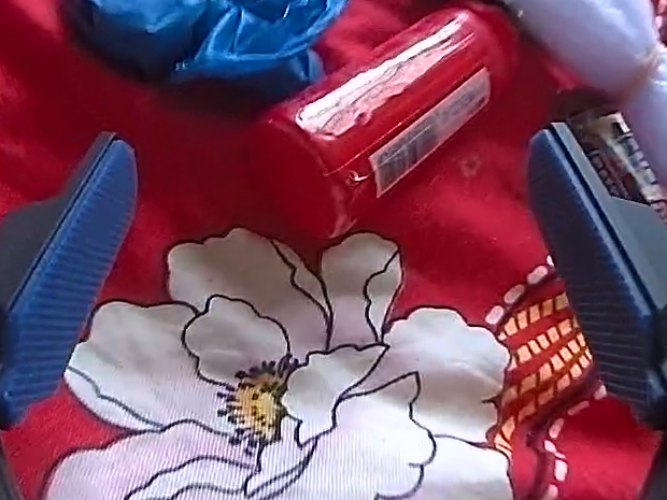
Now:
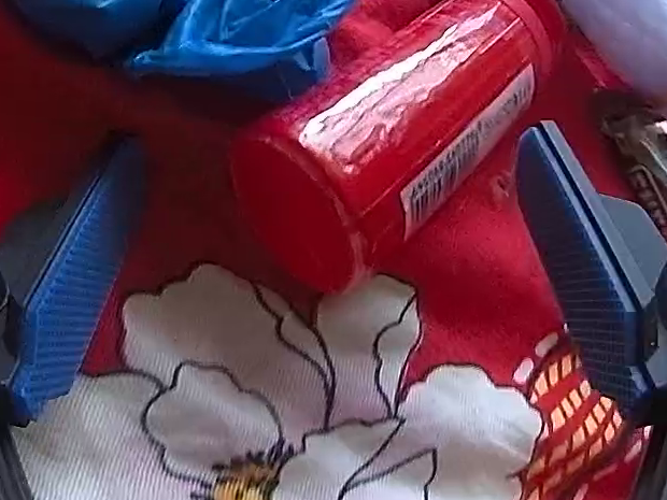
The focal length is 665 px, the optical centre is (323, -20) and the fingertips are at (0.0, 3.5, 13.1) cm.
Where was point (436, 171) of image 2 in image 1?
[399, 144]
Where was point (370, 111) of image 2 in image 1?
[350, 102]
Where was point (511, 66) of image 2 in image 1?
[466, 69]
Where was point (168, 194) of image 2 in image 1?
[204, 171]
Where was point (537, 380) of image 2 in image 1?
[506, 323]
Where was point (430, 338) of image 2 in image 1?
[411, 284]
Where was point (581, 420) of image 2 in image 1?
[547, 358]
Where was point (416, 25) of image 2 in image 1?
[391, 41]
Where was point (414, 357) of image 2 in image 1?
[398, 299]
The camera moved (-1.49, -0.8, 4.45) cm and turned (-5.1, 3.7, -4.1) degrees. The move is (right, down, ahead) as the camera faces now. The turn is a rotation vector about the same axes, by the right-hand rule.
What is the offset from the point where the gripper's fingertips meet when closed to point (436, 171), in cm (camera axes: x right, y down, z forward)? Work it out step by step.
Same point in image 1: (399, 144)
Lens distortion: small
With the camera's turn undone = (399, 144) rotated by (5.1, -3.7, 4.1) degrees = (345, 85)
Disparity in x = 345 - 436 = -91 px
Pixels from centre = 345 - 323 = 22 px
Depth = (focal length * move right - pixels from centre * move ahead) / disparity = (665 * (-1.49) - 22 * 4.45) / (-91) = (-990.85 - 97.9) / (-91) = -1088.75 / (-91) = 12.0 cm
Right of the camera: about 2.1 cm
Down from the camera: about 3.6 cm
Offset = (right, down, depth) - fingertips = (2.1, 3.6, 12.0) - (0.0, 3.5, 13.1) = (2.1, 0.1, -1.1) cm
Would closing now pinch that exact spot? maybe
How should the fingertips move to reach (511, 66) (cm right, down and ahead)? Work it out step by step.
Same point in image 1: (466, 69)
Lens distortion: small
With the camera's turn undone = (466, 69) rotated by (5.1, -3.7, 4.1) degrees = (416, 17)
Disparity in x = 416 - 511 = -95 px
Pixels from centre = 416 - 323 = 93 px
Depth = (focal length * move right - pixels from centre * move ahead) / disparity = (665 * (-1.49) - 93 * 4.45) / (-95) = (-990.85 - 413.85) / (-95) = -1404.7 / (-95) = 14.8 cm
Right of the camera: about 4.3 cm
Down from the camera: about 2.0 cm
Offset = (right, down, depth) - fingertips = (4.3, 2.0, 14.8) - (0.0, 3.5, 13.1) = (4.3, -1.5, 1.7) cm
Would closing now pinch that exact spot? no
